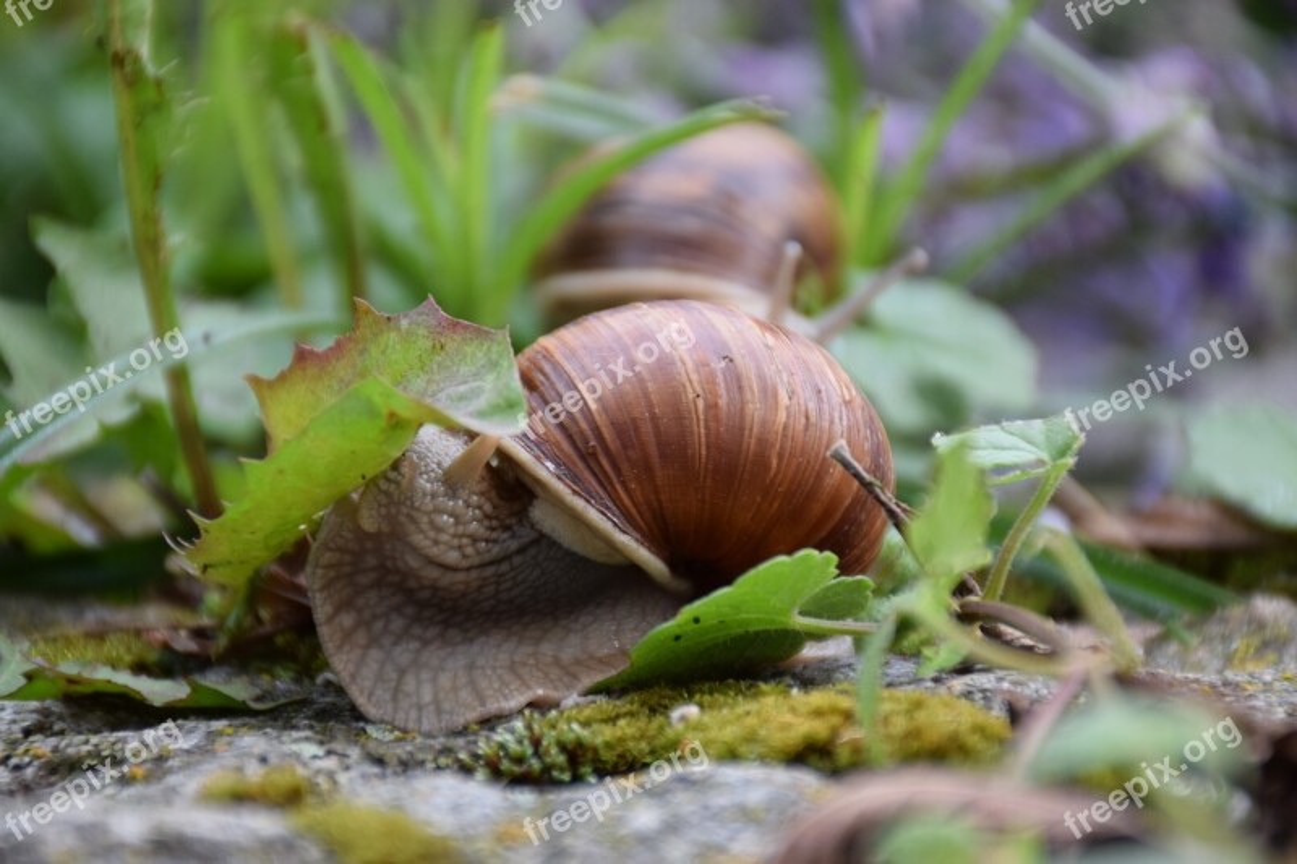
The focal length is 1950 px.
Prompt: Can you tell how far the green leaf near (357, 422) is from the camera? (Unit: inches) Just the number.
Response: 7.0

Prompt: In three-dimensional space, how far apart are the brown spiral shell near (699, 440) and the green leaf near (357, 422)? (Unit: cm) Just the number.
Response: 3.4

